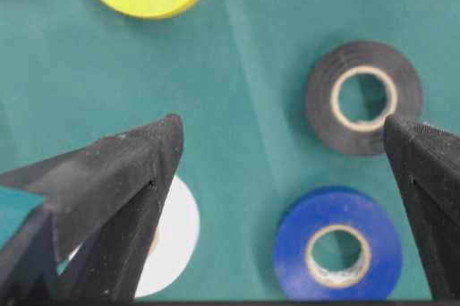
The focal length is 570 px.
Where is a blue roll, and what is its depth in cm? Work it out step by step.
Position in the image: (333, 208)
Edge pixels: (275, 243), (400, 243)
Span in the image = 400 - 275 = 125 px
Physical span ≈ 7.2 cm
Depth = focal length × physical span / span in the image = 570 × 7.2 / 125 = 32.8 cm
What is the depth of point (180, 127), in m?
0.163
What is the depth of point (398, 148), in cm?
15.3
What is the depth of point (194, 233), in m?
0.336
